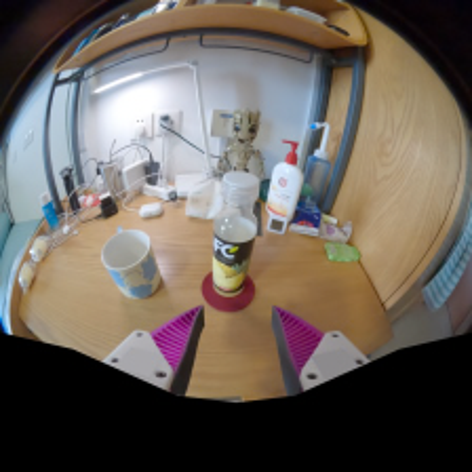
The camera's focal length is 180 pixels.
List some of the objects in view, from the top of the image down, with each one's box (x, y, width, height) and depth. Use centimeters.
- groot figurine: [217, 110, 49, 69], 43.3 cm
- blue spray bottle: [301, 122, 30, 87], 42.1 cm
- white lotion pump bottle: [266, 141, 37, 93], 37.6 cm
- clear plastic bottle: [213, 171, 46, 126], 19.8 cm
- white power strip: [143, 183, 34, 17], 48.0 cm
- blue tissue pack: [289, 206, 33, 30], 42.5 cm
- blue and white mug: [101, 230, 59, 69], 27.0 cm
- green soap bar: [324, 242, 36, 19], 35.8 cm
- red round coaster: [202, 272, 53, 40], 26.6 cm

